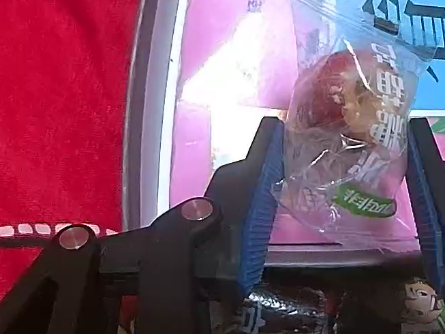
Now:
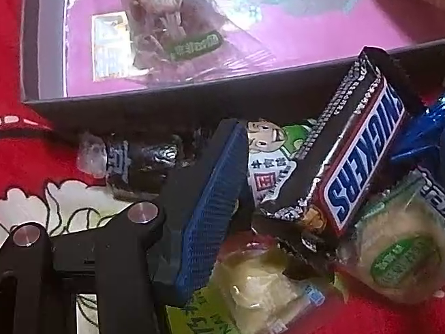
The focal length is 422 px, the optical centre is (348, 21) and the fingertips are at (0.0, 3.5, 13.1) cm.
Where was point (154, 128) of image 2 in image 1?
[298, 287]
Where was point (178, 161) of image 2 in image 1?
[327, 329]
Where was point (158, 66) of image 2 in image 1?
[309, 203]
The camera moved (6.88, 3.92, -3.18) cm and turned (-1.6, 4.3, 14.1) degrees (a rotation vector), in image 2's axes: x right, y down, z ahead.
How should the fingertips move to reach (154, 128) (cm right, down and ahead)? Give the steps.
In image 1: (298, 287)
Lens distortion: too large to triangulate
Depth ≈ 14.3 cm
Right of the camera ≈ -7.3 cm
Down from the camera ≈ 4.0 cm
From the fingertips = (right, down, depth) - fingertips = (-7.3, 4.0, 14.3) - (0.0, 3.5, 13.1) = (-7.3, 0.5, 1.2) cm
Between the fingers? no
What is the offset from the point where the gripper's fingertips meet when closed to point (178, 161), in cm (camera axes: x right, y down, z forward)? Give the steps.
In image 1: (327, 329)
Lens distortion: too large to triangulate
Depth ≈ 13.9 cm
Right of the camera ≈ -6.2 cm
Down from the camera ≈ 5.1 cm
From the fingertips = (right, down, depth) - fingertips = (-6.2, 5.1, 13.9) - (0.0, 3.5, 13.1) = (-6.2, 1.6, 0.8) cm
Between the fingers? no
